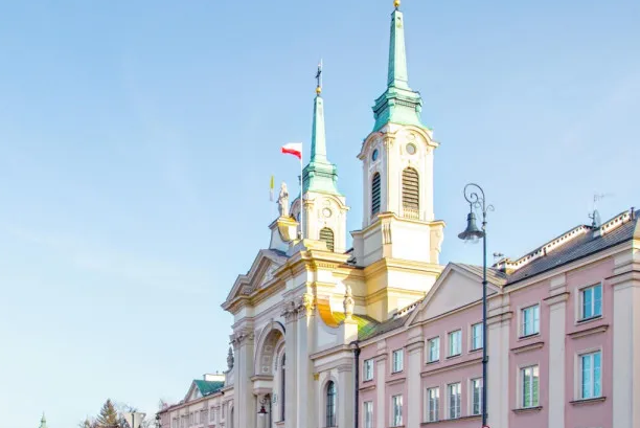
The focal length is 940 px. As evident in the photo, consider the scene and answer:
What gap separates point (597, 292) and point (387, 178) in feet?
105

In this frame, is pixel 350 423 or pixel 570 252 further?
pixel 350 423

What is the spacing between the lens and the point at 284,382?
7073 cm

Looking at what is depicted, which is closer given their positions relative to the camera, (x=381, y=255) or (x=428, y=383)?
(x=428, y=383)

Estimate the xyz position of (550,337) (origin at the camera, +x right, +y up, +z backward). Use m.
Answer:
(9.10, -4.89, -37.60)

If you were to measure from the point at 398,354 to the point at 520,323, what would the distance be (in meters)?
12.6

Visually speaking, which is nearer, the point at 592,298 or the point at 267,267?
the point at 592,298

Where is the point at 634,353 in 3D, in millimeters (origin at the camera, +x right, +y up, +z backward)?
(10704, -4753, -32535)

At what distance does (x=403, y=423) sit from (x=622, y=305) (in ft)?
65.9

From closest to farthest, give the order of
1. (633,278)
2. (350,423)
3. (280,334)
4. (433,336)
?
(633,278), (433,336), (350,423), (280,334)

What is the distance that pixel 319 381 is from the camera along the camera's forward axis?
207 feet

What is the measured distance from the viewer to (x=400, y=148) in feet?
220

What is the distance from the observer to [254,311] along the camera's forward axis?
78.2m

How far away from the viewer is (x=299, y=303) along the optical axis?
66.5 meters

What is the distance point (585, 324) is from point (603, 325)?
4.12 feet

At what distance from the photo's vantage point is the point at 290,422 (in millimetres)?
65779

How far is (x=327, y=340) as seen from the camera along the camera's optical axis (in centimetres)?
6352

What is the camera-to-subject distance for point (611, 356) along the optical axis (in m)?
33.7

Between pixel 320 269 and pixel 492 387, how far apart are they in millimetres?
26140

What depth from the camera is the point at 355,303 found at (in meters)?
68.9

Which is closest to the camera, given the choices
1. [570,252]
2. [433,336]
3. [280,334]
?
[570,252]

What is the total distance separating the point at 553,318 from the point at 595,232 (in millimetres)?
7657

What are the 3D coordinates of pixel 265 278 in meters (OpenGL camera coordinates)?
(-4.46, -5.27, -76.30)
